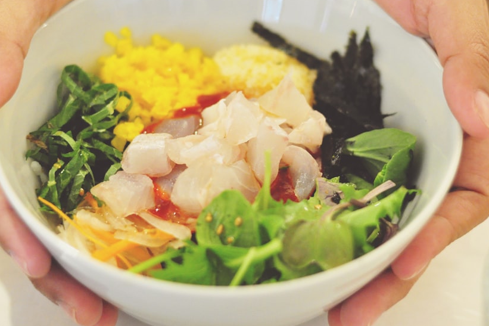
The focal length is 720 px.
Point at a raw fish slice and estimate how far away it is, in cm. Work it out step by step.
Pixel: (212, 183)
Endpoints: (171, 194), (252, 174)
Size in pixels = √((252 - 171)² + (194 - 174)²) = 83 px
Physical size ≈ 3.3 cm
Distance from the camera = focal length · physical size / size in pixels = 720 · 3.3 / 83 = 28.6 cm
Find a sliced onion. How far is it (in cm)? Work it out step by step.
Pixel: (167, 226)
Endpoints: (138, 213), (190, 236)
Size in pixels = √((190 - 138)² + (236 - 213)²) = 57 px
Physical size ≈ 2.2 cm
Distance from the camera = focal length · physical size / size in pixels = 720 · 2.2 / 57 = 27.8 cm
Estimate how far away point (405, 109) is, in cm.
33.2
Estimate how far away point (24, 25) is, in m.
0.310
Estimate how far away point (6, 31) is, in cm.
29.8
